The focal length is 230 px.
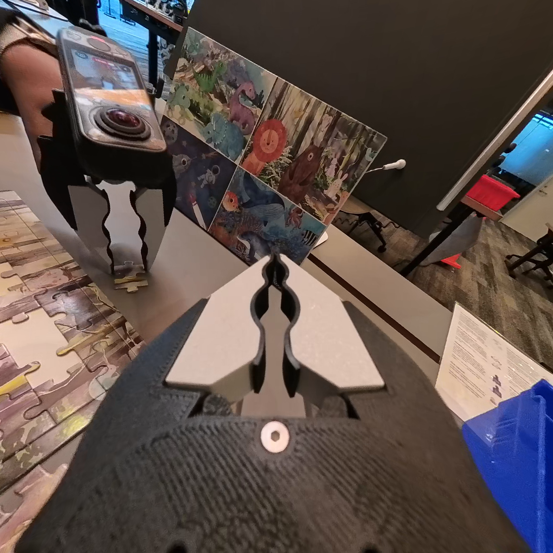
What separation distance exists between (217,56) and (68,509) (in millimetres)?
416

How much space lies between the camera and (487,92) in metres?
0.240

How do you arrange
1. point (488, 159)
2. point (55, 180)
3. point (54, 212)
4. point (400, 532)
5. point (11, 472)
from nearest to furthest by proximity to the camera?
point (400, 532) < point (11, 472) < point (55, 180) < point (488, 159) < point (54, 212)

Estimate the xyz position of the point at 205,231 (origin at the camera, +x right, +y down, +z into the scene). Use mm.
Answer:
(-113, -71, 367)

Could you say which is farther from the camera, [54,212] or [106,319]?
[54,212]

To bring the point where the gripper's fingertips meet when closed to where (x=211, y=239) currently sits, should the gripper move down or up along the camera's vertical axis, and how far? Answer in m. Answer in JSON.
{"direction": "up", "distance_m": 0.043}

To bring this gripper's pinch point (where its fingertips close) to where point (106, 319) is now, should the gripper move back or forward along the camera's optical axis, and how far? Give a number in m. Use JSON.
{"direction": "forward", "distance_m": 0.071}

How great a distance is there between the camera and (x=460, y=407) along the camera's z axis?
1.016ft

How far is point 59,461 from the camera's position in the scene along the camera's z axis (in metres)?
0.153

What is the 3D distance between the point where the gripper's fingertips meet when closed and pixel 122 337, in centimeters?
17.4

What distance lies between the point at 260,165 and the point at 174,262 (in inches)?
6.78

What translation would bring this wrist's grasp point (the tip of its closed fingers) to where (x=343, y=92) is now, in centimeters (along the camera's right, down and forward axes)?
(8.1, -21.0, 13.1)

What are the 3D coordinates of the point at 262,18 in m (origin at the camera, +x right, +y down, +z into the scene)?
(-0.018, -0.340, 0.305)

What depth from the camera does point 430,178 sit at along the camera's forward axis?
10.56 inches

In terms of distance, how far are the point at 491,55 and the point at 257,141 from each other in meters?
0.256

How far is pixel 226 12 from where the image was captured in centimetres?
32.1

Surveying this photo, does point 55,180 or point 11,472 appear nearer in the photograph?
point 11,472

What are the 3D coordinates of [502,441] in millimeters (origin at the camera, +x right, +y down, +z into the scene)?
(212, 155, 218)

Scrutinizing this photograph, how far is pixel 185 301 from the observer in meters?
0.269

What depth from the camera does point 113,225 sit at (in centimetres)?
30.8

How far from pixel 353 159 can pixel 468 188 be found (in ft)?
0.435

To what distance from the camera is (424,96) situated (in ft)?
0.842

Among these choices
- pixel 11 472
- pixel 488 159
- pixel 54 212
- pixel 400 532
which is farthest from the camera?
pixel 54 212

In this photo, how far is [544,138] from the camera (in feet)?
14.574

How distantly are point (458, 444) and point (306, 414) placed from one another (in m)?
0.195

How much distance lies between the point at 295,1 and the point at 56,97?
0.311 meters

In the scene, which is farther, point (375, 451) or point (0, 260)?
point (0, 260)
